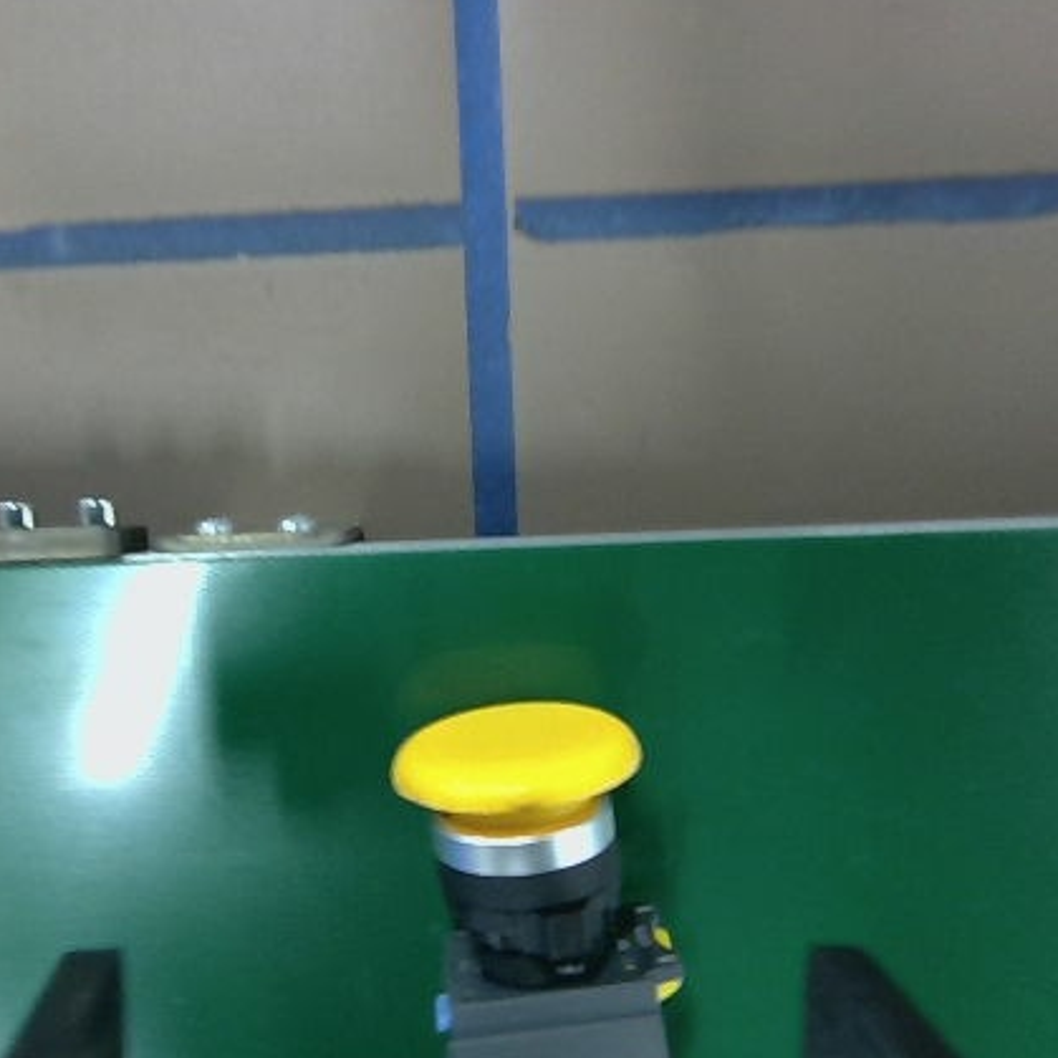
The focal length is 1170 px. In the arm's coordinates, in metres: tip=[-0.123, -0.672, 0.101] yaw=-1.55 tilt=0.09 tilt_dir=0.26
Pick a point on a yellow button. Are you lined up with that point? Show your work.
Yellow button: pixel (526, 766)
Spot straight below the gripper: (467, 900)
Gap right in the image ~ 0.010 m
Gap up in the image ~ 0.023 m
Image right, in the arm's axes = (cos(yaw), sin(yaw)) = (cos(-1.55), sin(-1.55)) = (0.021, -1.000)
Image up, in the arm's axes = (-sin(yaw), cos(yaw)) = (1.000, 0.021)
Move = gap right * image right + gap up * image up = 0.010 * (0.021, -1.000) + 0.023 * (1.000, 0.021) = (0.023, -0.010) m
Goal = tip + move = (-0.123, -0.672) + (0.023, -0.010) = (-0.100, -0.682) m
Distance to move = sqrt(0.023**2 + (-0.010)**2) = 0.025 m
Lined up (within 0.02 m)? 0.025 >= 0.02, so no
